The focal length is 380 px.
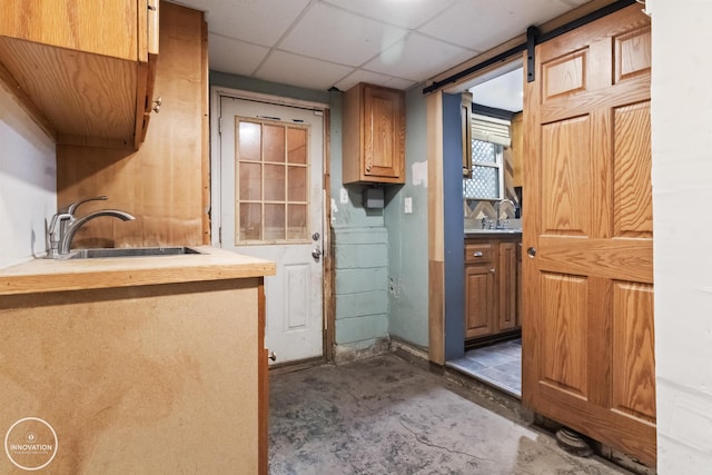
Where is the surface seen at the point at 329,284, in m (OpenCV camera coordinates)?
(-0.22, 0.38, 3.13)

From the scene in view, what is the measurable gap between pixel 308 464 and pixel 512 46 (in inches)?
97.1

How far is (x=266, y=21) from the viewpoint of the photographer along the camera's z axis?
6.63 feet

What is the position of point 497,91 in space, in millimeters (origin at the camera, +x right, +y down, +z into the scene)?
(1303, -1339, 3492)

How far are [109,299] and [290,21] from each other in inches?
68.8

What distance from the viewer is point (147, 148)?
1860 millimetres

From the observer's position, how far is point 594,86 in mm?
1764

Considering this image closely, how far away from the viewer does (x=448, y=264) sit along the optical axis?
9.04 ft

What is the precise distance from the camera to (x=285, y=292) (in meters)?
2.96

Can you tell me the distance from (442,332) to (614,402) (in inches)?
46.4

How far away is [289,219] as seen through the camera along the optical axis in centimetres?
300

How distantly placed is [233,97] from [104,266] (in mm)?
2179

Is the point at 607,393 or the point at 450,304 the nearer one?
the point at 607,393

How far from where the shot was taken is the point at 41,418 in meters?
0.79

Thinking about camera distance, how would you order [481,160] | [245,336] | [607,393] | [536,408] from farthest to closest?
1. [481,160]
2. [536,408]
3. [607,393]
4. [245,336]

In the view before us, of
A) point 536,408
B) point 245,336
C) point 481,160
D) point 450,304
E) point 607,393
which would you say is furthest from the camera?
point 481,160

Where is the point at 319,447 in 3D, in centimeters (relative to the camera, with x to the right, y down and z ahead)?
(-18, 103, 187)

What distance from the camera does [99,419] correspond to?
0.84 meters

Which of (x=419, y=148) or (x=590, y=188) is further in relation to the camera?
(x=419, y=148)

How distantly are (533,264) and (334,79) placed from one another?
1.92m

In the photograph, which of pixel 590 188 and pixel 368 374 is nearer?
pixel 590 188

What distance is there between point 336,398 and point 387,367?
0.66 meters

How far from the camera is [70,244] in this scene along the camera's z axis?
1588 millimetres
